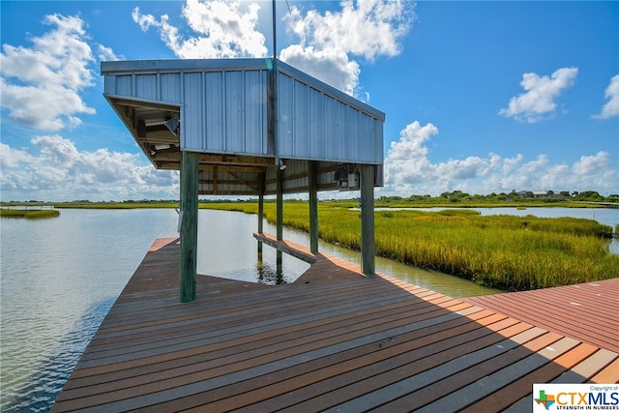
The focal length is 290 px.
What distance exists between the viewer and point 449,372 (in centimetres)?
242

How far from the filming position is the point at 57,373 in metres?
3.90

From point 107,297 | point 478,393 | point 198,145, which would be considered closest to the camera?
point 478,393

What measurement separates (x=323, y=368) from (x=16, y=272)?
1183cm

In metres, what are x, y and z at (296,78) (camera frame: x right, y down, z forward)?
(-0.22, -2.15, 4.89)

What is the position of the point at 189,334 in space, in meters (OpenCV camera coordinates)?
(-1.31, 1.39, 3.16)

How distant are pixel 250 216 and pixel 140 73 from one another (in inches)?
1315

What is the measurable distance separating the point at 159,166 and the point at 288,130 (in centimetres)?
643

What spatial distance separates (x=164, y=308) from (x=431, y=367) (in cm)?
336

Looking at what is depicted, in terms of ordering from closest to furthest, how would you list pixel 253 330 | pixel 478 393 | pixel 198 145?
pixel 478 393 → pixel 253 330 → pixel 198 145

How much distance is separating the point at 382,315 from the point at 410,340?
0.70 meters

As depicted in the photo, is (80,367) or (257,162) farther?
(257,162)

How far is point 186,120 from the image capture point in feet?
13.3

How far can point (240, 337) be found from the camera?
3.09 meters

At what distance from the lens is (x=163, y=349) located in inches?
111

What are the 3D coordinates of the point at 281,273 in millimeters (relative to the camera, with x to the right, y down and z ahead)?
(-936, 2265, 9852)

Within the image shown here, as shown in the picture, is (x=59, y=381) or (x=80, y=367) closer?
(x=80, y=367)

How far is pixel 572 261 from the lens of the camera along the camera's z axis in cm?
823

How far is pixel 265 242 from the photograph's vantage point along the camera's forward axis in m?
10.8

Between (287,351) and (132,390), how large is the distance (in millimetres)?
1262

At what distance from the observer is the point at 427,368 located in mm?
2490

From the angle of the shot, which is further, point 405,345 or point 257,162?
point 257,162

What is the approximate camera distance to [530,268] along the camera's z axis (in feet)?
25.5
